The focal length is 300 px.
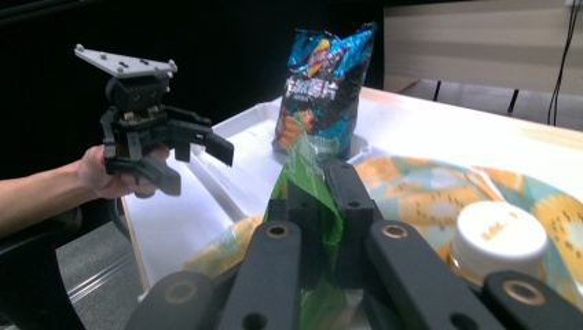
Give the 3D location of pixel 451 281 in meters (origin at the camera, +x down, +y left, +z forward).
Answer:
(0.021, -0.029, 0.054)

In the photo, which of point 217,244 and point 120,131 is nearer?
point 217,244

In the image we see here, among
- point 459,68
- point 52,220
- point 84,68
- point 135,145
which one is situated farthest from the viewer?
point 459,68

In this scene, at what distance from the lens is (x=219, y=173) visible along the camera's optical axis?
52.1 centimetres

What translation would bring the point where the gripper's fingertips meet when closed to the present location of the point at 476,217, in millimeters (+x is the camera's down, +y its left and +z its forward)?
(15, -65, 7)

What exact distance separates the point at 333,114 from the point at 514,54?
131.1 cm

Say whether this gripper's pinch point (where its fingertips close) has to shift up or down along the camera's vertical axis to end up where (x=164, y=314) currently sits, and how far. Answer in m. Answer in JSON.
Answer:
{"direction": "down", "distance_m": 0.018}

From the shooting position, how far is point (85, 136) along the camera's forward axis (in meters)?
1.242

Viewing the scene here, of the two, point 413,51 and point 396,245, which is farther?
point 413,51

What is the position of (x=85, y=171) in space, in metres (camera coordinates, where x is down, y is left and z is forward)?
(0.007, 0.227, 0.328)

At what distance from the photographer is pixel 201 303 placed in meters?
0.051

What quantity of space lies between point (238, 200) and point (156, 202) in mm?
159

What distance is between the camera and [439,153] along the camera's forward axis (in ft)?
1.396

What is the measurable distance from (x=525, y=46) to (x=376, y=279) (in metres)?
1.580

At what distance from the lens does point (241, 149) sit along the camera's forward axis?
0.577 meters

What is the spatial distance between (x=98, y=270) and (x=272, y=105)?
4.507 ft

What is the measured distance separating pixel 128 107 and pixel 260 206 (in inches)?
8.09

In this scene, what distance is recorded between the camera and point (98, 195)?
0.379 metres

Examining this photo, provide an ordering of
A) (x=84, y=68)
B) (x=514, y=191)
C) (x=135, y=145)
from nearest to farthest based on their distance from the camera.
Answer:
(x=514, y=191)
(x=135, y=145)
(x=84, y=68)

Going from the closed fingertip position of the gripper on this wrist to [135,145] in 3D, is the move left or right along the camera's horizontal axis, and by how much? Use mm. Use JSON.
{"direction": "left", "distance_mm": 154}

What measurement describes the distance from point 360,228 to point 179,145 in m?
0.300

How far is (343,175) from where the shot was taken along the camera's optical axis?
96 millimetres

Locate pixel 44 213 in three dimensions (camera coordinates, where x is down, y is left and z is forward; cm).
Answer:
(6.4, 32.0, 38.5)

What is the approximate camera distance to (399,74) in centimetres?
177.3

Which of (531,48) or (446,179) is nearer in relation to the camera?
(446,179)

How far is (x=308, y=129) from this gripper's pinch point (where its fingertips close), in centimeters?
31.4

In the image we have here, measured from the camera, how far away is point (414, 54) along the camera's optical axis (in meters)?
1.633
